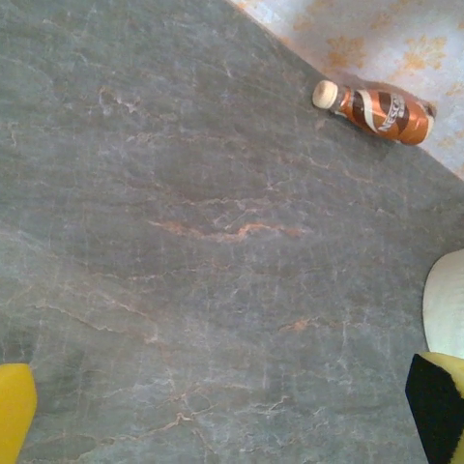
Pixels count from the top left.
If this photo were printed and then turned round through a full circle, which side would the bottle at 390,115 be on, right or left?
Right

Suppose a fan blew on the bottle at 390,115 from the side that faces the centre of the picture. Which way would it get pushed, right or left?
Right

